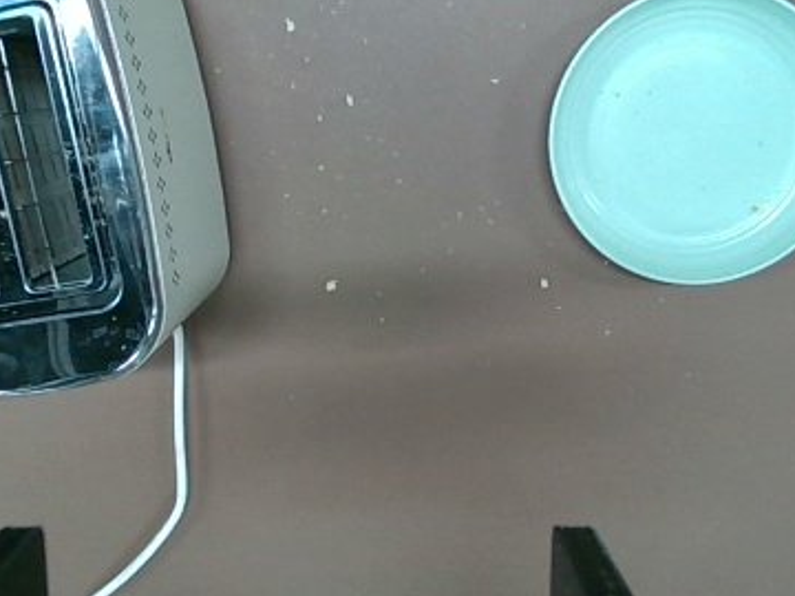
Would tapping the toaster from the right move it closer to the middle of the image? No.
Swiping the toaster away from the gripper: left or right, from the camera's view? Left.
